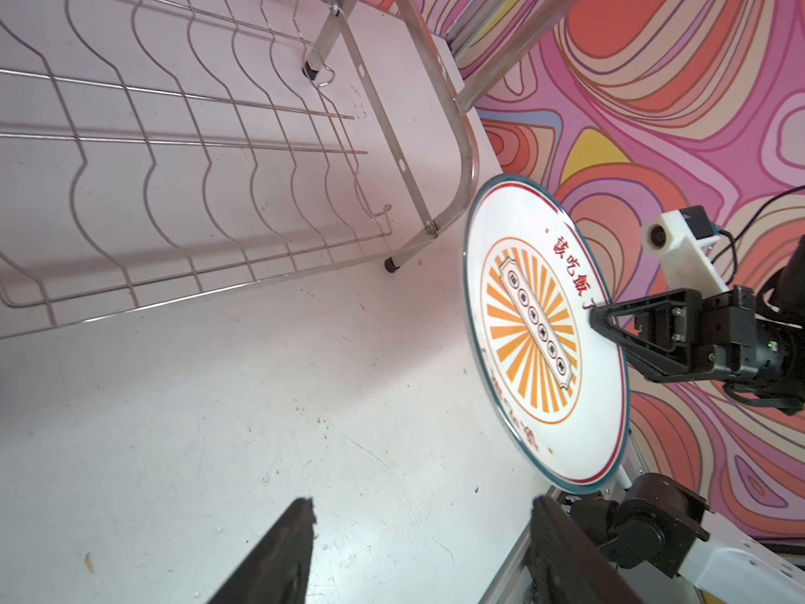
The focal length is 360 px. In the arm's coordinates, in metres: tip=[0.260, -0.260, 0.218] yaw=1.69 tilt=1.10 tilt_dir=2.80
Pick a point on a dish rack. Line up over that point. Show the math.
Dish rack: at (69, 97)
Spot straight below the gripper: (212, 515)
Offset right in the picture ≈ -0.147 m
Offset up in the picture ≈ 0.245 m
Picture right, in the arm's axes = (cos(yaw), sin(yaw)) = (cos(1.69), sin(1.69)) = (-0.119, 0.993)
Picture up, in the arm's axes = (-sin(yaw), cos(yaw)) = (-0.993, -0.119)
Move = offset right × picture right + offset up × picture up = -0.147 × (-0.119, 0.993) + 0.245 × (-0.993, -0.119) = (-0.226, -0.175) m
Goal = tip + move = (0.260, -0.260) + (-0.226, -0.175) = (0.034, -0.435) m
Distance to move = √((-0.226)² + (-0.175)²) = 0.286 m
Lined up before the move (within 0.02 m)? 0.286 ≥ 0.02, so no
